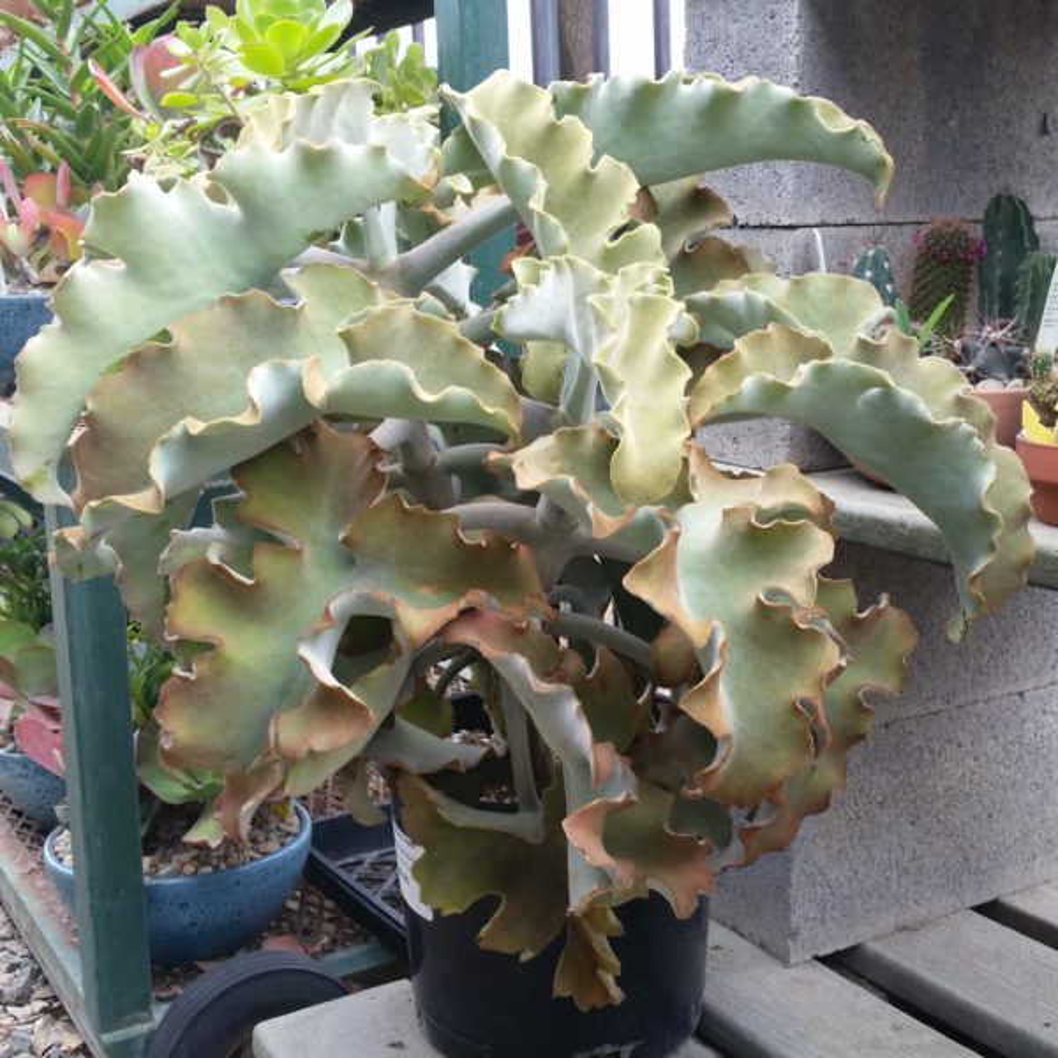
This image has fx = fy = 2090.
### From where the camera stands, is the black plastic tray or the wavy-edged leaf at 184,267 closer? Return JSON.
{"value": "wavy-edged leaf"}

